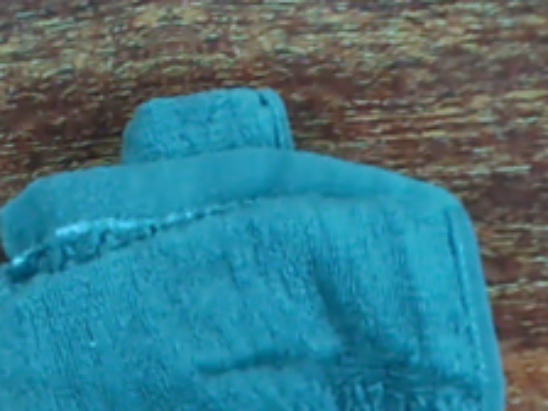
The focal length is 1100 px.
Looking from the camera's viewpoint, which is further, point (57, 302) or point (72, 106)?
point (72, 106)

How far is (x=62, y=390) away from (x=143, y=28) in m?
0.105

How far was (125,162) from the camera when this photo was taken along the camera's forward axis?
0.270m

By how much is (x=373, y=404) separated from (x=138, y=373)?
2.43 inches

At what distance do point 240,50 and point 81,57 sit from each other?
4.3 cm

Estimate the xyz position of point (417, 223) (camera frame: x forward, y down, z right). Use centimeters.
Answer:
(26.8, 0.4, 3.4)

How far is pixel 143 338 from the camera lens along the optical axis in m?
0.247

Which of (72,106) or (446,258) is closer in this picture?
(446,258)

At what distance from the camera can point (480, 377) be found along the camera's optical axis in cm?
26.5

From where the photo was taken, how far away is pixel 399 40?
30.7 centimetres

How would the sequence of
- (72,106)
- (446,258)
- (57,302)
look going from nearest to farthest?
(57,302) < (446,258) < (72,106)

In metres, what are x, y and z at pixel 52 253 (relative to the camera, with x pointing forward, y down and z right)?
(0.256, 0.011, -0.052)

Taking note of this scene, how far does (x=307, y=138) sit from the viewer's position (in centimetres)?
30.4

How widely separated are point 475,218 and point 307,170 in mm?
59

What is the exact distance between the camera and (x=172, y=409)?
0.249 meters

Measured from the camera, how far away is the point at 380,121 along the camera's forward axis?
307mm

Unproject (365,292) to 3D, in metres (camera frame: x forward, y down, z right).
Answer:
(0.263, 0.020, 0.022)

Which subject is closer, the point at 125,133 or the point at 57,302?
the point at 57,302

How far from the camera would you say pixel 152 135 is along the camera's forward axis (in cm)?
26.6

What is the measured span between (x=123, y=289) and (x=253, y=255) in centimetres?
3.3

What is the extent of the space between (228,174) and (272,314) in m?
0.035

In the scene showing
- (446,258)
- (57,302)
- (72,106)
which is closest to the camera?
(57,302)

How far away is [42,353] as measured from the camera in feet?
0.805
